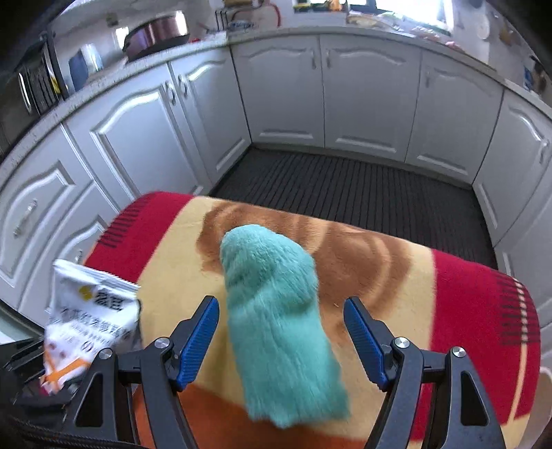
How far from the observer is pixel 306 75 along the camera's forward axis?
76.7cm

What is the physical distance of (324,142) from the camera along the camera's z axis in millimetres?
1062

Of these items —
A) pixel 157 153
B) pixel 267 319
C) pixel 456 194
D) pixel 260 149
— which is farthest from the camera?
pixel 260 149

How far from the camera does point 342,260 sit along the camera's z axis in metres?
0.16

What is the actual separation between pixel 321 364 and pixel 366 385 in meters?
0.05

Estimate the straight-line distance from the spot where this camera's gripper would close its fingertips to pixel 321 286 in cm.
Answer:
3.8

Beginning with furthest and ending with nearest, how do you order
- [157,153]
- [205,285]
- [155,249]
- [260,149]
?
[260,149] > [157,153] > [155,249] > [205,285]

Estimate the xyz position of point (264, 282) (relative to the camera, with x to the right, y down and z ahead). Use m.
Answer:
(-0.007, 0.019, 0.108)

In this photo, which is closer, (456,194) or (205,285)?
(205,285)

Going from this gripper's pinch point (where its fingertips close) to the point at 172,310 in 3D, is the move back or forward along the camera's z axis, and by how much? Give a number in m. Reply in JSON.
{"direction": "forward", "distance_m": 0.027}

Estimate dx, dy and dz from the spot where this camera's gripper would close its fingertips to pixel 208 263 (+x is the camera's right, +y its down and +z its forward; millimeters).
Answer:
(-61, -21, 50)

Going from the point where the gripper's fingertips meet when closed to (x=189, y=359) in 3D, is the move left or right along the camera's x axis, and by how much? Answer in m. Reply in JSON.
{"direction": "left", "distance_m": 0.037}

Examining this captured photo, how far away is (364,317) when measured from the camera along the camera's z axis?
9.2 cm

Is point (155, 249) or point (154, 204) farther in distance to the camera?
point (154, 204)

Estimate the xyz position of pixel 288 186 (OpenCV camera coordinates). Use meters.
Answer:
(0.050, -0.283, 1.004)

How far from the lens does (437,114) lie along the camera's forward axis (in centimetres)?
64.8

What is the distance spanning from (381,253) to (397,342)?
10.0 cm

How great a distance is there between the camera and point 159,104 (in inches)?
21.37

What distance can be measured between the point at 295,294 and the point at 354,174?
41.75 inches

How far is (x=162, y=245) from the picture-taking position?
19.9 cm

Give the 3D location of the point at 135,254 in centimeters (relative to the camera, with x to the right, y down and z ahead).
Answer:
(-15.7, 1.0, 19.8)

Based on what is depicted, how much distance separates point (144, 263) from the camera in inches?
7.47

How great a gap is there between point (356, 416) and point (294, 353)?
68 millimetres

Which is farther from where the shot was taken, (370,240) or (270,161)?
(270,161)

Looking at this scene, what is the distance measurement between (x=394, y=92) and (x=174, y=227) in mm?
1040

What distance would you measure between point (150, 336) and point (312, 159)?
116.2 cm

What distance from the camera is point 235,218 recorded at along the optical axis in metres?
0.20
